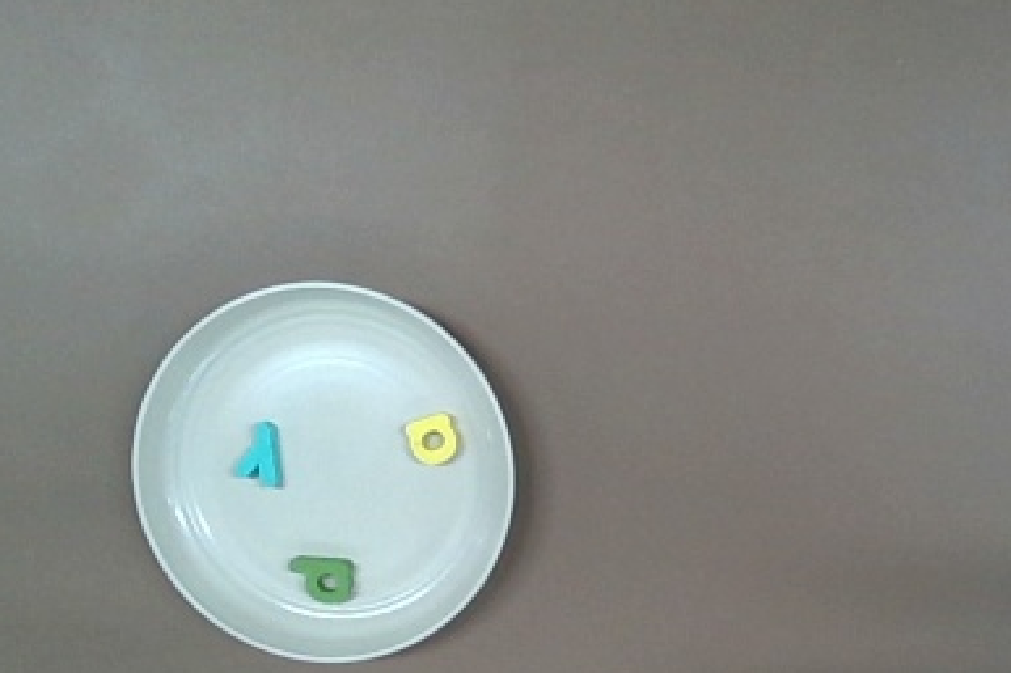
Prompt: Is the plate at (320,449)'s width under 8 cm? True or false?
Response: False

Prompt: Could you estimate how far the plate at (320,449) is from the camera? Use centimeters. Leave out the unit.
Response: 53.9

